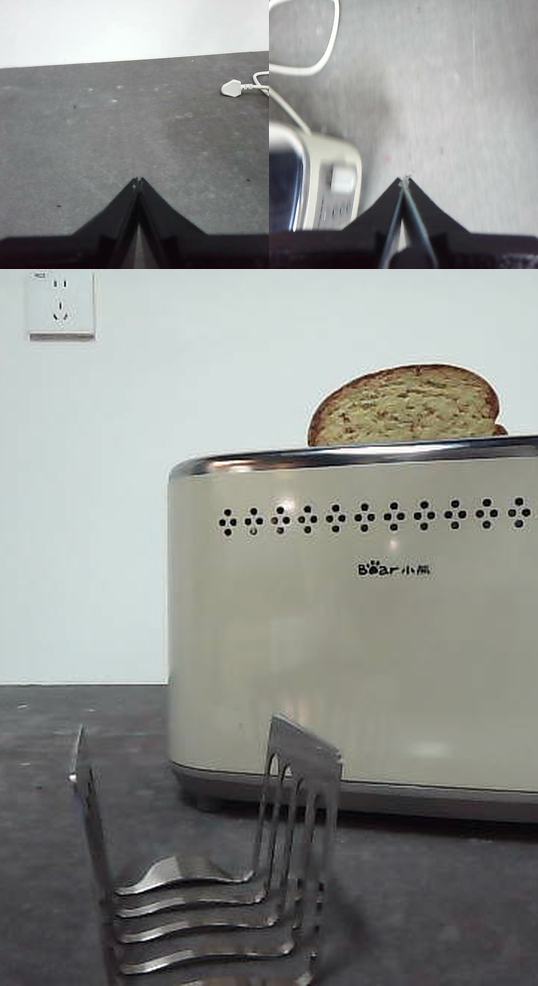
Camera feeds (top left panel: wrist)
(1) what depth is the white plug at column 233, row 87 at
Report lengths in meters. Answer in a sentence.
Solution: From where the picture was taken, the white plug at column 233, row 87 is about 0.501 m away.
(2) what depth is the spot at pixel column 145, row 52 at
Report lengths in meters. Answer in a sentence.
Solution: From where the picture was taken, the spot at pixel column 145, row 52 is about 0.739 m away.
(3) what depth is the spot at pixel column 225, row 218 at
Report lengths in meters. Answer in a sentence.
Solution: From where the picture was taken, the spot at pixel column 225, row 218 is about 0.260 m away.
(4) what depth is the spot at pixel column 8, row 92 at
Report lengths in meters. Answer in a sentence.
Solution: From where the picture was taken, the spot at pixel column 8, row 92 is about 0.566 m away.
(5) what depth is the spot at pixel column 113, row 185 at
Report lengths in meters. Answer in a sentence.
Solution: From where the picture was taken, the spot at pixel column 113, row 185 is about 0.307 m away.
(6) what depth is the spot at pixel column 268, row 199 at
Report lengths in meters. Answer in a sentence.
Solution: From where the picture was taken, the spot at pixel column 268, row 199 is about 0.278 m away.
